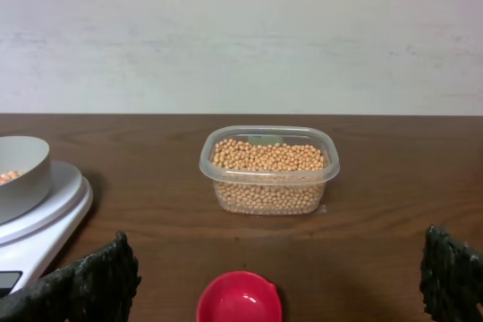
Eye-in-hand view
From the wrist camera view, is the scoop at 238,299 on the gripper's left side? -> yes
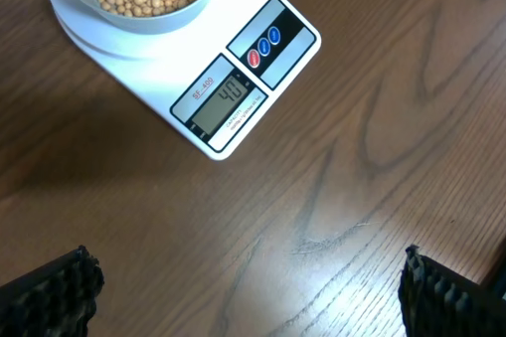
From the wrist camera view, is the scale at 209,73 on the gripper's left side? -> yes
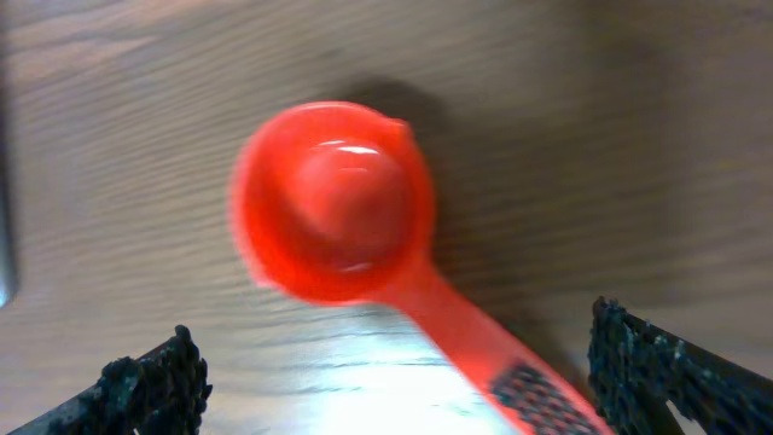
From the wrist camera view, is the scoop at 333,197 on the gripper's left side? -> yes
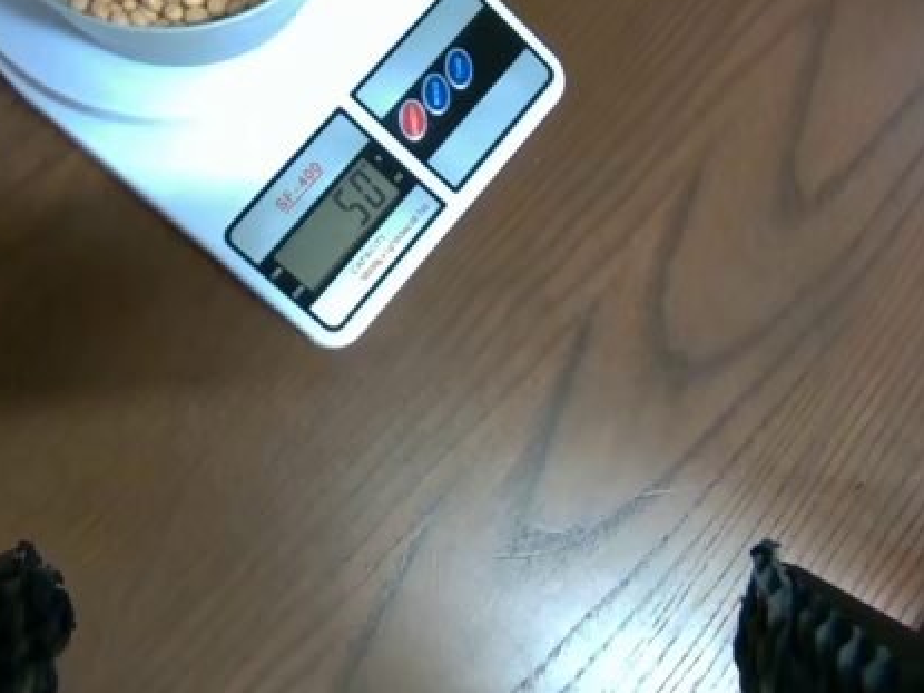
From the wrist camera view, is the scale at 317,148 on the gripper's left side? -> yes
